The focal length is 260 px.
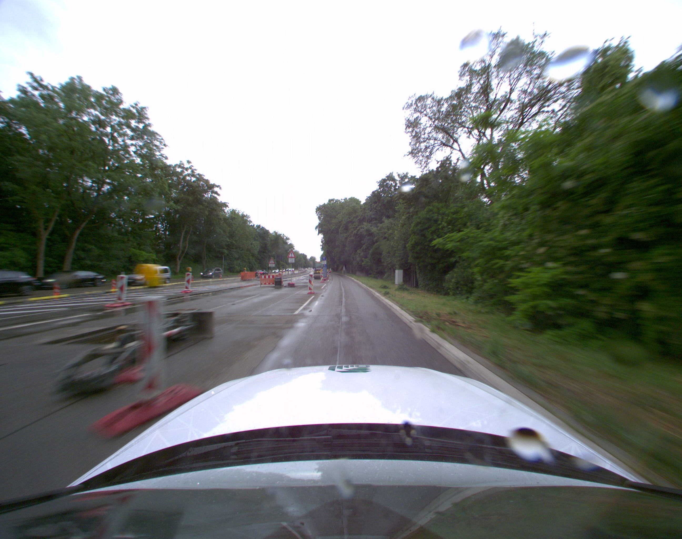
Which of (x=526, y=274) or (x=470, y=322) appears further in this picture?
(x=470, y=322)

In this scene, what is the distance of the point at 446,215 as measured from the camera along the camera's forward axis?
14003 mm

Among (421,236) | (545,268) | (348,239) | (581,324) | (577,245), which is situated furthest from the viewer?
(348,239)

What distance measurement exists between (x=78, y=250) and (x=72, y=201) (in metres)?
6.27

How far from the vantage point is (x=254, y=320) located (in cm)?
775

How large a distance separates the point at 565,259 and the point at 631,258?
0.90 m

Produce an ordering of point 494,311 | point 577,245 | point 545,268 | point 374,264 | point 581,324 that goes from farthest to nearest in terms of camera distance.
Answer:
point 374,264, point 494,311, point 545,268, point 577,245, point 581,324

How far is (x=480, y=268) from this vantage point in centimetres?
838

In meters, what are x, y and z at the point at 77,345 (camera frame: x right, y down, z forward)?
(-5.42, 1.55, 5.15)

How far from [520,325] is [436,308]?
2.64m

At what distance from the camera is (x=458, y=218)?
13.5 meters

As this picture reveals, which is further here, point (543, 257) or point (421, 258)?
point (421, 258)

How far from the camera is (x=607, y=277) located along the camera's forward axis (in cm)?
464

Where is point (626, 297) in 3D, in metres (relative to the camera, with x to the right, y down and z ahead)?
(4.77, 0.49, 4.34)

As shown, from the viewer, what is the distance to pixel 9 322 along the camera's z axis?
717cm

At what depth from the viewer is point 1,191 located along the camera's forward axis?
23139 millimetres

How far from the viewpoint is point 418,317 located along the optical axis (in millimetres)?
6942

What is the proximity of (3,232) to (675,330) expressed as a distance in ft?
119

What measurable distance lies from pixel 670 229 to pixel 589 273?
119cm

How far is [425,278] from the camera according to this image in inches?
640

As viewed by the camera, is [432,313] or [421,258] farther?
[421,258]

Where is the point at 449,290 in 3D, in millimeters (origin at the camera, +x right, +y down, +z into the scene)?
(5253, 1110, 13002)

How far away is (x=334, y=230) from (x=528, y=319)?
2890 inches
